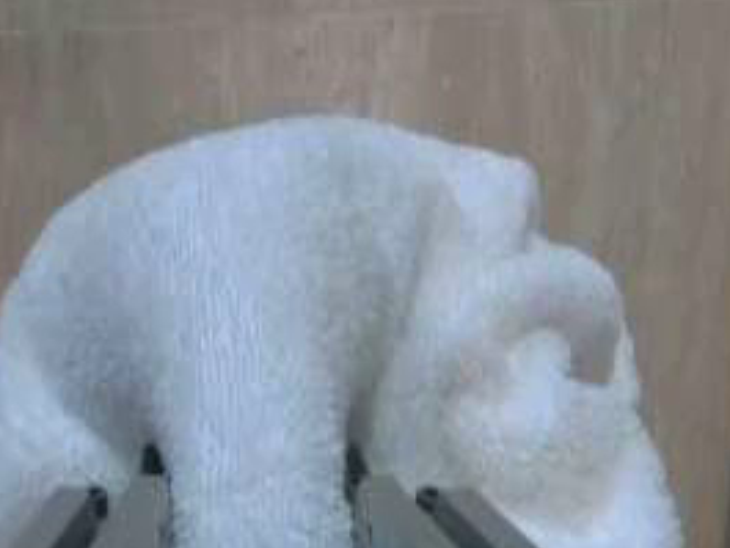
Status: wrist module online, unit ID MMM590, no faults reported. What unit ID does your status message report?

The reported unit ID is MMM590.

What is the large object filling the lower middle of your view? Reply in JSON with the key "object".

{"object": "white towel"}

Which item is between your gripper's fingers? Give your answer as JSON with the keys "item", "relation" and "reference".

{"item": "white fluffy cloth", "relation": "between", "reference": "gripper fingers"}

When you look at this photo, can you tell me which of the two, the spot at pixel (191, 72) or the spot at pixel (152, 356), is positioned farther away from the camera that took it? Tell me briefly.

the spot at pixel (191, 72)

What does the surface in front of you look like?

It is a brownish, wood-look surface with a faint grain.

